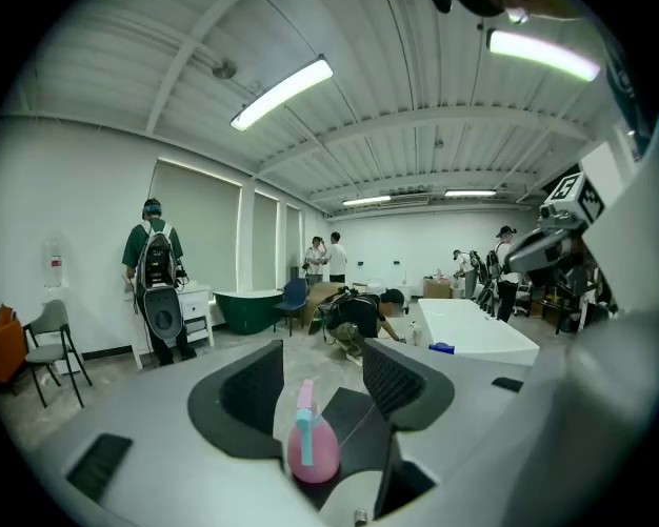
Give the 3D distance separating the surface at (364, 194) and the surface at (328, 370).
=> Approximately 4.03 m.
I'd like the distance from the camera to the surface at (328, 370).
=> Approximately 1.53 m.
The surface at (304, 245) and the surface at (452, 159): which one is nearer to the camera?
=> The surface at (452, 159).
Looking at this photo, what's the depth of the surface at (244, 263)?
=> Approximately 2.83 m.
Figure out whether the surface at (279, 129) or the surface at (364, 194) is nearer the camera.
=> The surface at (279, 129).
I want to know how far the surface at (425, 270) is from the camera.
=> Approximately 4.28 m.
